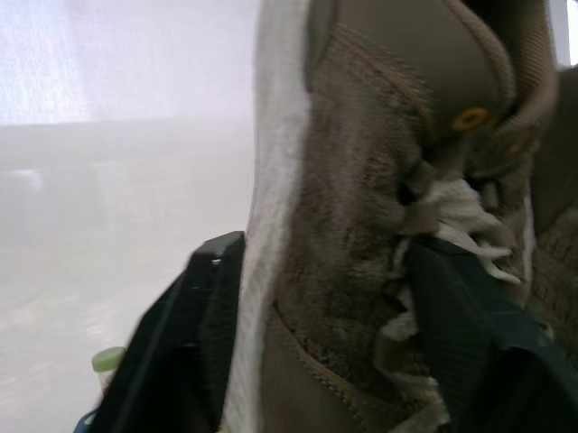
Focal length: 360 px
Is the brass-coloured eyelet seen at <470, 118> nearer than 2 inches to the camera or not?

no

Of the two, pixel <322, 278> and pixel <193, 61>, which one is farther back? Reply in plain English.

Probably pixel <193, 61>.

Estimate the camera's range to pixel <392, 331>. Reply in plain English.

I'd say 3.8 inches.

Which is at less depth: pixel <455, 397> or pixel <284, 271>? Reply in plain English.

The closer one is pixel <455, 397>.

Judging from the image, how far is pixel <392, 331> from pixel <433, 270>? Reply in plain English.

roughly 0.9 inches

